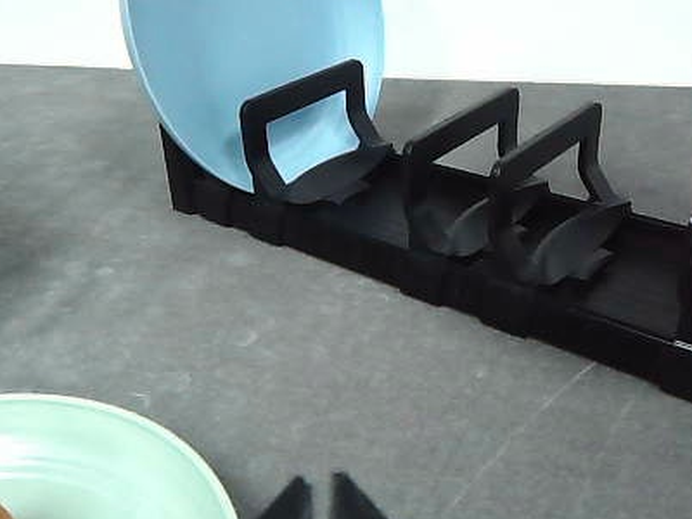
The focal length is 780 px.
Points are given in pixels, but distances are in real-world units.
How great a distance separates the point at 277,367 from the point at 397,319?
0.07 metres

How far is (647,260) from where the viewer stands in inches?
16.39

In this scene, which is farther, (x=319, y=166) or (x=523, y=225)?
(x=319, y=166)

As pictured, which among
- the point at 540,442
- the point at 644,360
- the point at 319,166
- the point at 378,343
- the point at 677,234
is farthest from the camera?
the point at 319,166

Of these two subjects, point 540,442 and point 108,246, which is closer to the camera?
point 540,442

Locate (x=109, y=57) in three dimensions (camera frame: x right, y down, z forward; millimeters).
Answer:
(-236, -200, 791)

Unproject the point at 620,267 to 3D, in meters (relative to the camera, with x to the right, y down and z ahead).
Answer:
(0.142, 0.004, 0.412)

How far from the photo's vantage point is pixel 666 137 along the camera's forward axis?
22.69 inches

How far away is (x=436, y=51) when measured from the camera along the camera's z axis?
70.5 cm

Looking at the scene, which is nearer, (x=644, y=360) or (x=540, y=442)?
(x=540, y=442)

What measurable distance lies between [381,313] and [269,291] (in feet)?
0.21

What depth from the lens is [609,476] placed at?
0.29m

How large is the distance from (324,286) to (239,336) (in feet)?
0.20

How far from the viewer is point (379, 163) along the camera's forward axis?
516 millimetres

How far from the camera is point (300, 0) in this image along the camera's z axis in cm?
50.9

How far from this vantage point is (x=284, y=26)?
1.652ft

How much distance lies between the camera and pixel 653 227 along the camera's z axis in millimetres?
427

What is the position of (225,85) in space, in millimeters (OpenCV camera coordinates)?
(-72, -103, 473)

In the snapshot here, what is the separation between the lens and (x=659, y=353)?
328 millimetres

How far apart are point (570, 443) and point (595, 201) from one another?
0.544 ft

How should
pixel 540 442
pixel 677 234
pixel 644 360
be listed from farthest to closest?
1. pixel 677 234
2. pixel 644 360
3. pixel 540 442

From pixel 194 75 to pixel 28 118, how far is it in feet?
0.92

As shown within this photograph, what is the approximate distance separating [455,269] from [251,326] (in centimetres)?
10.4
